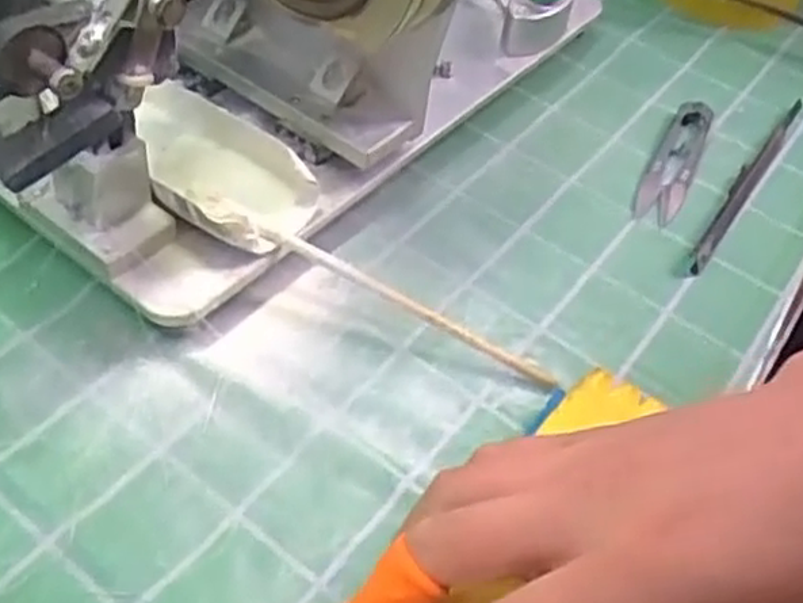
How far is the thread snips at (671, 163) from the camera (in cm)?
48.9
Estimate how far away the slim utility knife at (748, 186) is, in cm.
48.5
